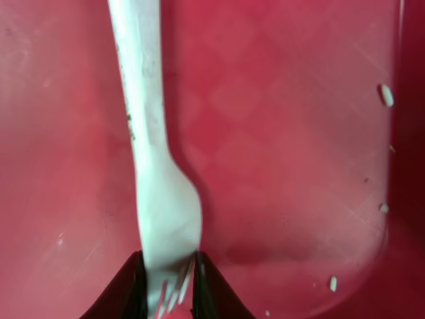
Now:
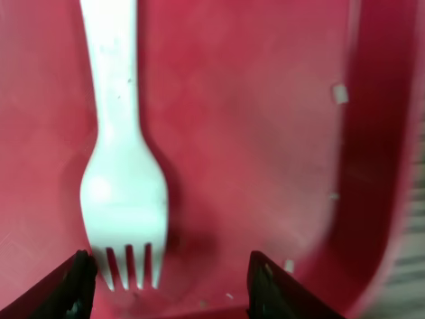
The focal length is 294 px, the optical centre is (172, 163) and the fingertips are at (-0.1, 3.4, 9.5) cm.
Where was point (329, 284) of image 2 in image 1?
[382, 306]
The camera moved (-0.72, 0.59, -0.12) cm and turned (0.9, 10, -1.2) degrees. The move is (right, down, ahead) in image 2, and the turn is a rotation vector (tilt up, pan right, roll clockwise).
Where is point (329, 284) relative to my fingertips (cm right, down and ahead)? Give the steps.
Same point in image 1: (382, 306)
Lens distortion: small
With the camera's turn undone = (382, 306) rotated by (-0.9, -10, 1.2) degrees = (311, 301)
Parallax in x = 311 − 329 = -18 px
Pixels from centre = 311 − 172 = 139 px
Depth = (focal length × move right − pixels from centre × move ahead) / parallax = (294 × (-0.72) − 139 × (-0.12)) / (-18) = (-211.68 − (-16.68)) / (-18) = -195 / (-18) = 10.8 cm
Right of the camera = (x − centre x) × depth / focal length = (329 − 172) × 10.8 / 294 = 5.8 cm
Down from the camera = (y − centre y) × depth / focal length = (284 − 163) × 10.8 / 294 = 4.4 cm
From the fingertips = (right, down, depth) − fingertips = (5.8, 4.4, 10.8) − (-0.1, 3.4, 9.5) = (5.9, 1.0, 1.3) cm
Would closing now pinch that exact spot? no
